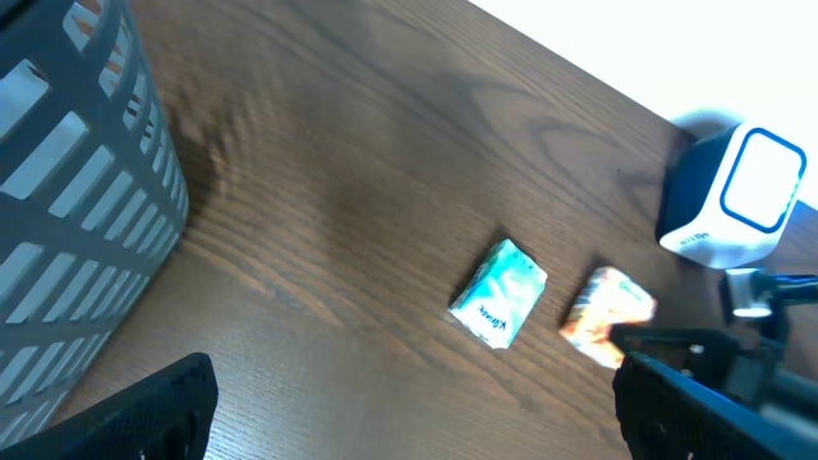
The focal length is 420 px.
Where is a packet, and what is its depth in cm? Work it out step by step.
Location: (492, 307)
Opposite edges: (474, 333), (529, 258)
Apparent size = sqrt((529 - 474)^2 + (333 - 258)^2) = 93 px
Real size: about 7.6 cm
Distance = focal length * real size / apparent size = 420 * 7.6 / 93 = 34.3 cm
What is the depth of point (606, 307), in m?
0.355
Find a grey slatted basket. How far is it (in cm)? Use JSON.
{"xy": [92, 180], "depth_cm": 18.3}
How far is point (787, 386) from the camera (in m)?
0.279
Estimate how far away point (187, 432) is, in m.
0.087
